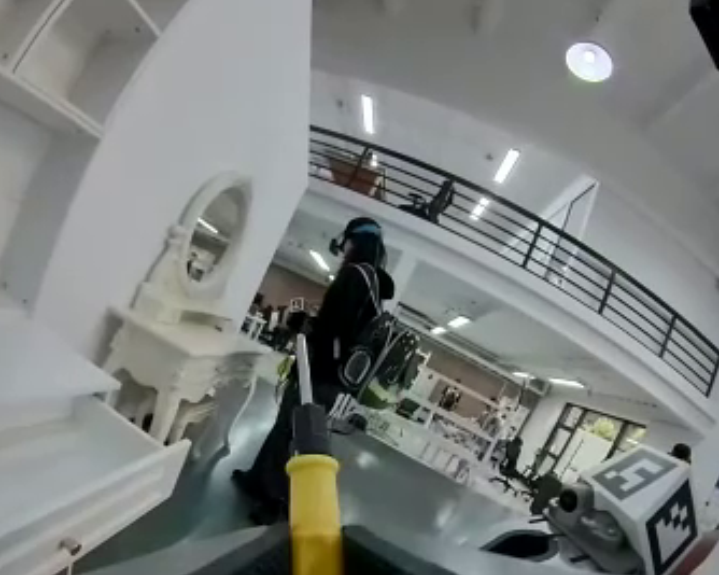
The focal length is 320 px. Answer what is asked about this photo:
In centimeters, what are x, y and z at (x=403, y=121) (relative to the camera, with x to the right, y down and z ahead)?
(76.6, -282.0, 547.8)

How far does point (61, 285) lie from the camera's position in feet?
2.86

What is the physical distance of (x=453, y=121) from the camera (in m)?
5.06

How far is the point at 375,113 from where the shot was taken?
5.58m

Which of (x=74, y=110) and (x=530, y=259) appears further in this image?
(x=530, y=259)

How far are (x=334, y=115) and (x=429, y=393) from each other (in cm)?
508.7

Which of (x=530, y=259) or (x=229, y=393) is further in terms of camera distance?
(x=530, y=259)

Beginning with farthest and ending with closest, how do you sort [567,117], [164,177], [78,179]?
[567,117] > [164,177] > [78,179]

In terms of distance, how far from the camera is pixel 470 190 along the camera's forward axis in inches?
182.26

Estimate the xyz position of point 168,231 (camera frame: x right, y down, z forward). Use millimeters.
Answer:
(-855, -291, 1363)

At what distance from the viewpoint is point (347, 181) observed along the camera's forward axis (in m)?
4.44

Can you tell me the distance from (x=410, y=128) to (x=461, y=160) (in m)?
1.03

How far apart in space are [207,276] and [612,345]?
15.526 ft

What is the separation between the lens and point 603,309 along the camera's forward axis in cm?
385.8

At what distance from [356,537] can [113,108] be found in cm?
101.2

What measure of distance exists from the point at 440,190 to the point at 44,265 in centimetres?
448.9

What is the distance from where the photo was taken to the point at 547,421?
17.877ft

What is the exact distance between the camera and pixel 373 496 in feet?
7.83

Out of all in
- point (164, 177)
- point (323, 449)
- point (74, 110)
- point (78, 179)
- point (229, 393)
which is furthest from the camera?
point (229, 393)

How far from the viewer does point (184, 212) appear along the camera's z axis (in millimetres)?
1408

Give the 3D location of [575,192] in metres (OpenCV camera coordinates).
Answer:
(3.498, -1.671, 4.976)

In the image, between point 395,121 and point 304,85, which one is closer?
point 304,85

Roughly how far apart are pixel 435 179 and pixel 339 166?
1332 mm
